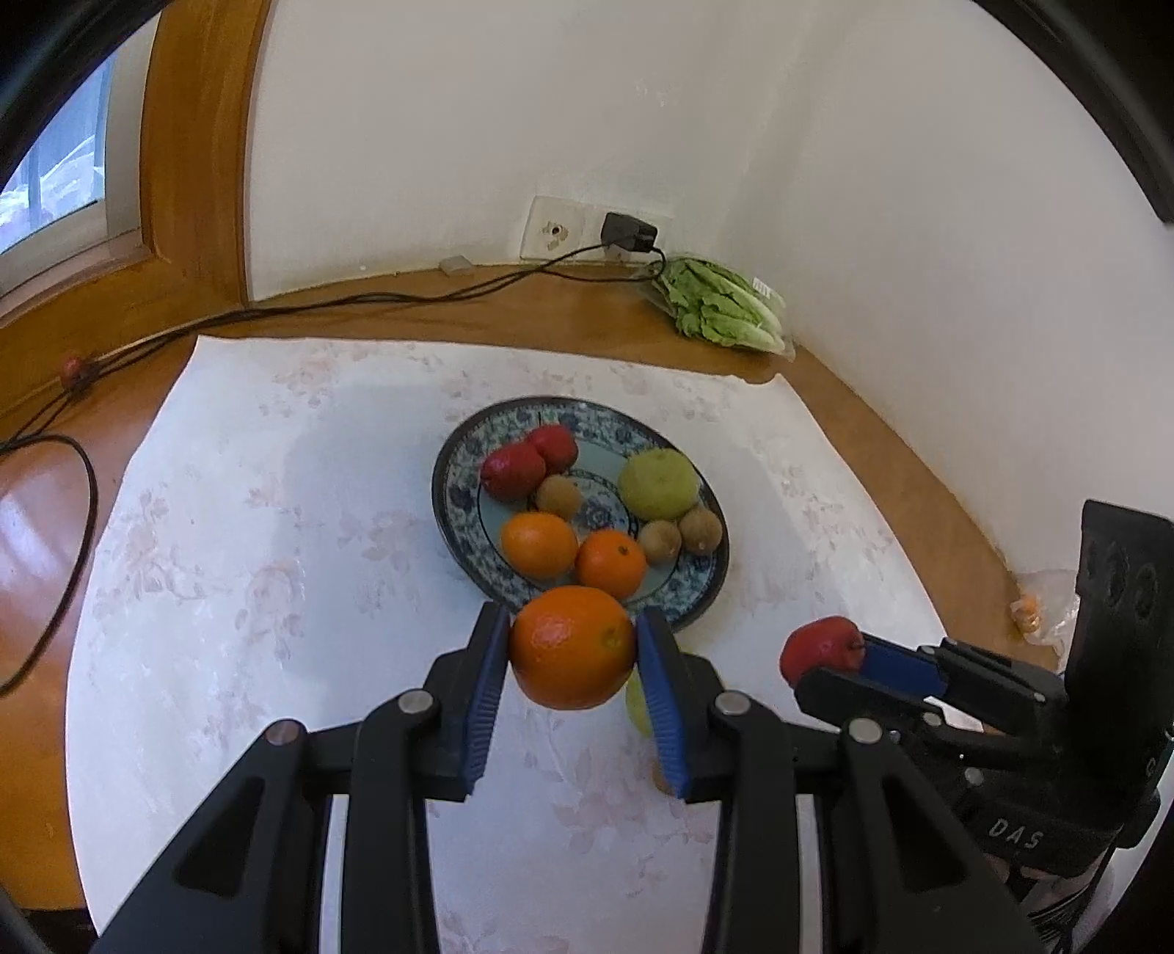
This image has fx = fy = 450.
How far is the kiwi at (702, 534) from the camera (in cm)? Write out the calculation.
True span ~ 2.7 cm
Opposite edges: (683, 515), (716, 548)
Span in the image = sqrt((716 - 683)**2 + (548 - 515)**2) = 47 px
Distance = focal length * true span / span in the image = 450 * 2.7 / 47 = 25.9 cm
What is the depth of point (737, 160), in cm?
57.2
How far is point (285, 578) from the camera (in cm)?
18.5
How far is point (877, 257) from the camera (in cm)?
50.6
